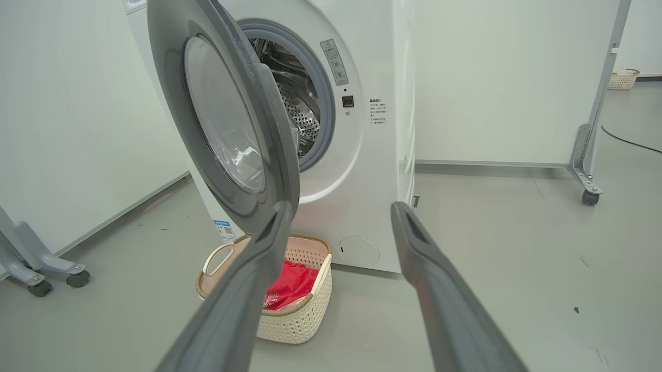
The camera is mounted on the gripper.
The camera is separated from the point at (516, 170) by 1.044 m.
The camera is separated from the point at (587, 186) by 0.780 m.
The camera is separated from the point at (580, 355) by 0.436 m.
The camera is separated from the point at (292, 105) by 0.514 m.
